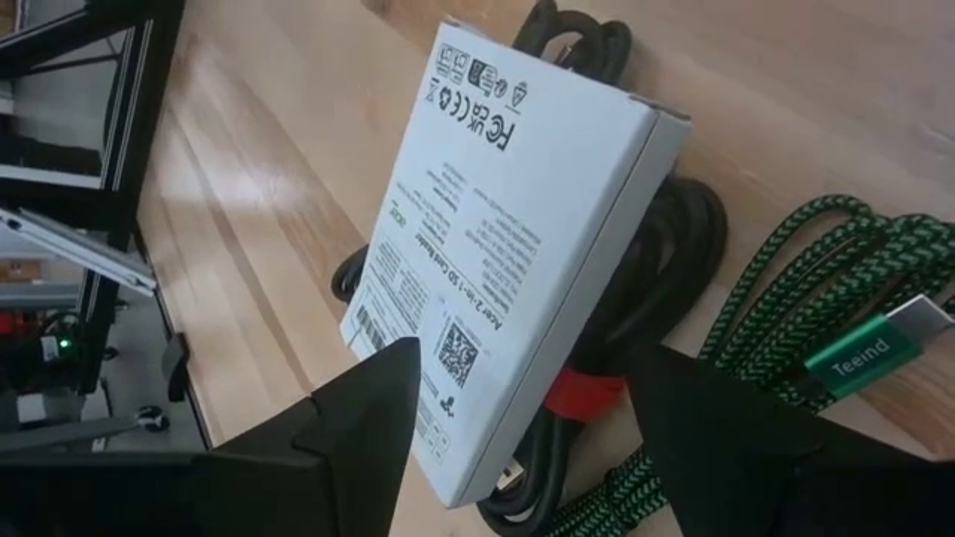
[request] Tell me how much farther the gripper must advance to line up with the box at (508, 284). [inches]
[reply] 0.4 inches
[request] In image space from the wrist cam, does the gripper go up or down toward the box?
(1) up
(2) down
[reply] 1
